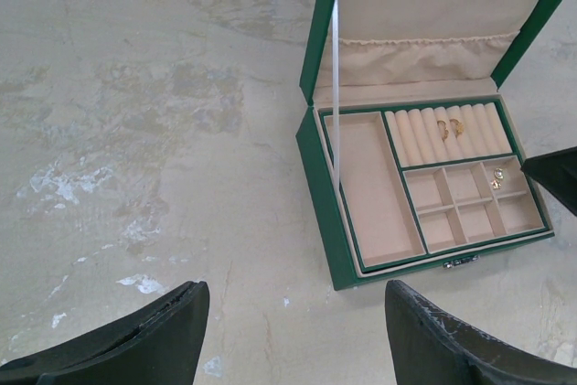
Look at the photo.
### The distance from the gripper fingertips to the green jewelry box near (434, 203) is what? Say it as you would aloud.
two hundred eighty-one millimetres

